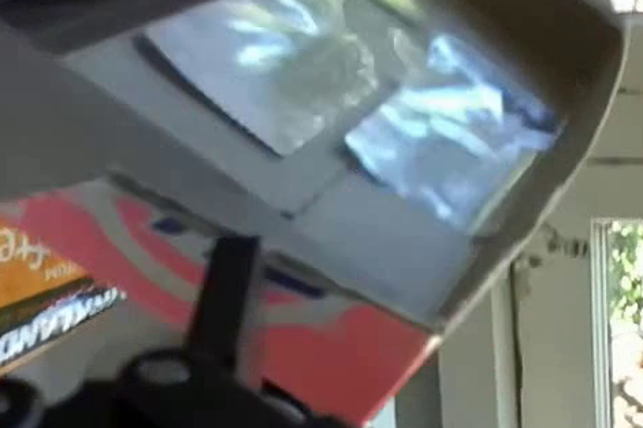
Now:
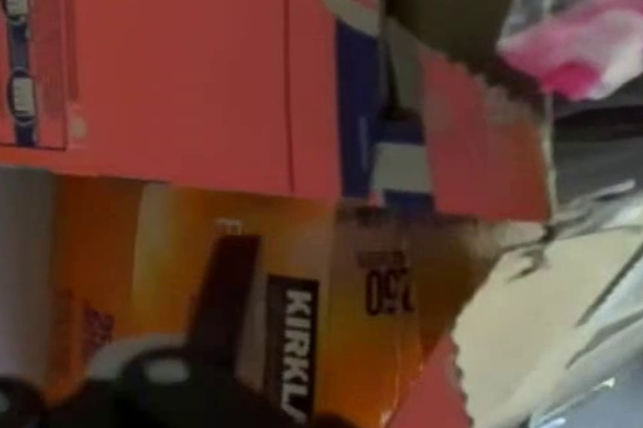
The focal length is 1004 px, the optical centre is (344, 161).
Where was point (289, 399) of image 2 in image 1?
out of view
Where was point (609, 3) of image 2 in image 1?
out of view
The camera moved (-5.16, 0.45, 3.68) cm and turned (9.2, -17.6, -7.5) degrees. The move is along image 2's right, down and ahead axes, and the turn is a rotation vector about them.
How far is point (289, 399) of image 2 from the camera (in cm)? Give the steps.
In image 1: out of view, so can't triangulate
Depth by eye ≈ 26.8 cm
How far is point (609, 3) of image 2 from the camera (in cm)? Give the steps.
In image 1: out of view, so can't triangulate
Depth by eye ≈ 16.3 cm
